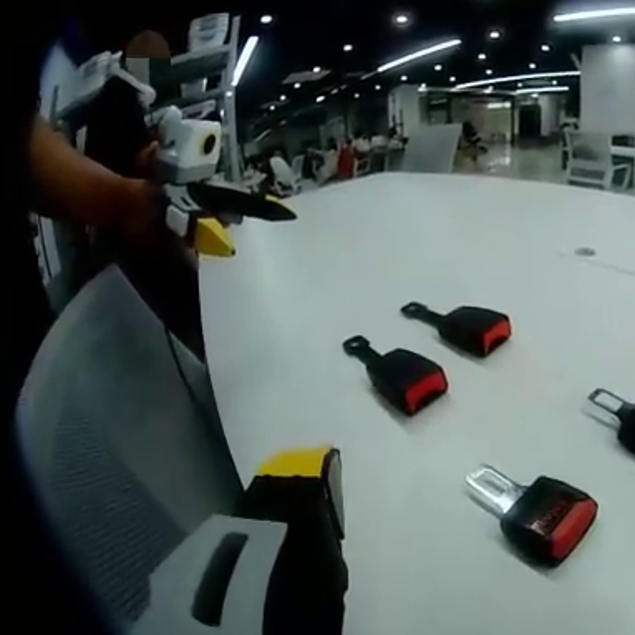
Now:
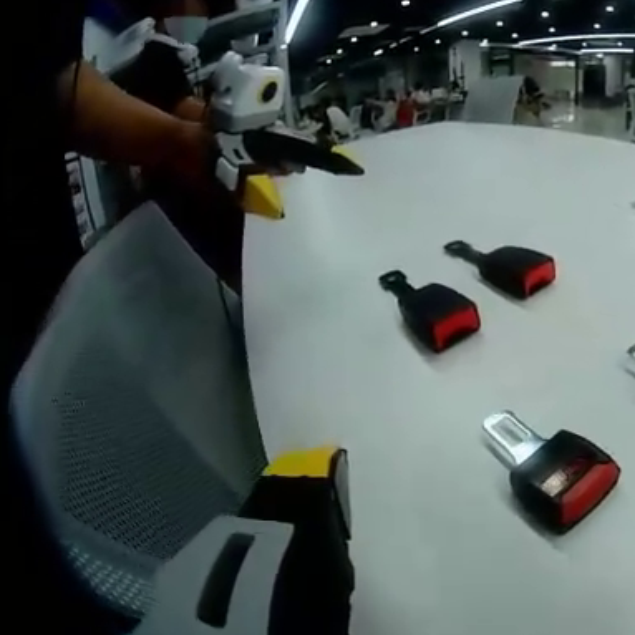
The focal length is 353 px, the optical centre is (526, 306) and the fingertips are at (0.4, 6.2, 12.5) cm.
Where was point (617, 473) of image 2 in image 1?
[595, 508]
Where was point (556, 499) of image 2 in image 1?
[547, 537]
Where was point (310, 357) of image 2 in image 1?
[286, 424]
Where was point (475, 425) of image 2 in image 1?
[457, 481]
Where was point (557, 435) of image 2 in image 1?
[537, 481]
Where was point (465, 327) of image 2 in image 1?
[434, 390]
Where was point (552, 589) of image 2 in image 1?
[554, 615]
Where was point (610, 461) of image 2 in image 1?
[588, 498]
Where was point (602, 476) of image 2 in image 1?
[583, 512]
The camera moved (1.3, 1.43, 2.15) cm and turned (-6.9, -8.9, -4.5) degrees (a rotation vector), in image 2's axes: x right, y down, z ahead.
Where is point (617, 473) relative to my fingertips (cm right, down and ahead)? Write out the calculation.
Match in image 1: (595, 508)
Lens distortion: too large to triangulate
Estimated depth ≈ 17.9 cm
Right of the camera ≈ 5.2 cm
Down from the camera ≈ 9.5 cm
From the fingertips = (right, down, depth) - fingertips = (5.2, 9.5, 17.9) - (0.4, 6.2, 12.5) = (4.8, 3.3, 5.4) cm
Would closing now pinch that exact spot? no
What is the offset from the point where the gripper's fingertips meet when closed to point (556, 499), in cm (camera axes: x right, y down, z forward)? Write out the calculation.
Match in image 1: (547, 537)
Lens distortion: too large to triangulate
Estimated depth ≈ 16.1 cm
Right of the camera ≈ 1.6 cm
Down from the camera ≈ 9.9 cm
From the fingertips = (right, down, depth) - fingertips = (1.6, 9.9, 16.1) - (0.4, 6.2, 12.5) = (1.2, 3.7, 3.6) cm
Would closing now pinch that exact spot? no
